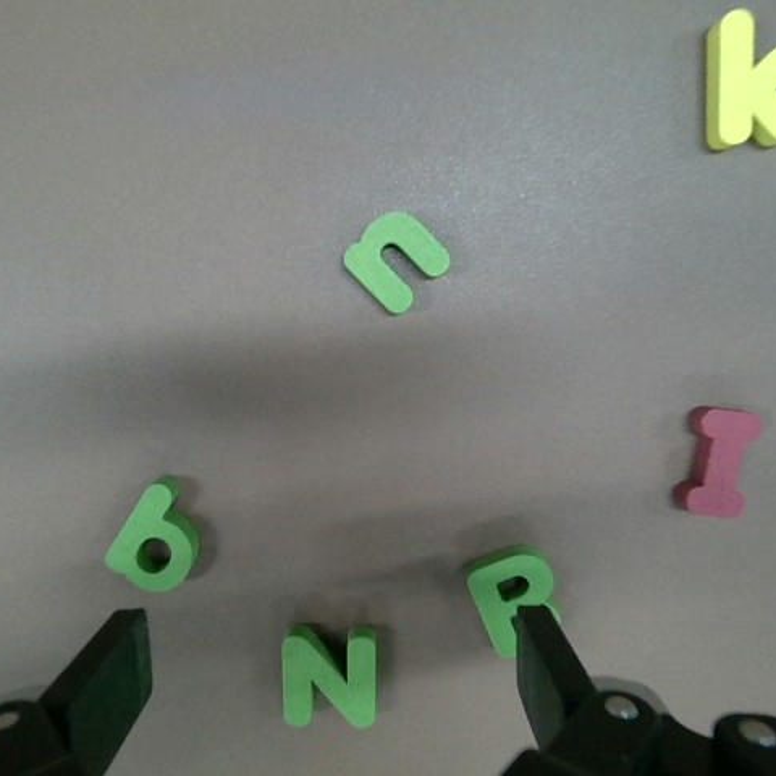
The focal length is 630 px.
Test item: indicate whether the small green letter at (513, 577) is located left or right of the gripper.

right

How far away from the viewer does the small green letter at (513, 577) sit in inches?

8 inches

